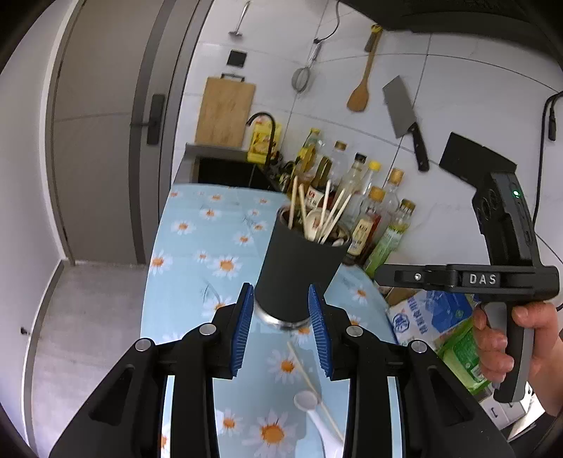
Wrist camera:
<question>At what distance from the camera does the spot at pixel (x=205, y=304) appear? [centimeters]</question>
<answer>31.7 cm or so.</answer>
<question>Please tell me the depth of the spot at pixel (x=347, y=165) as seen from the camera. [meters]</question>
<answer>Estimated at 0.609 m.</answer>
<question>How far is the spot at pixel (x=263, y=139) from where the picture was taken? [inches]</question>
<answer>The depth is 41.8 in.</answer>
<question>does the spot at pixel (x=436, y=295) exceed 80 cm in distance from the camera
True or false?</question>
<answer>false</answer>
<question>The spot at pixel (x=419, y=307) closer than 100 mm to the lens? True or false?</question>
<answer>false</answer>
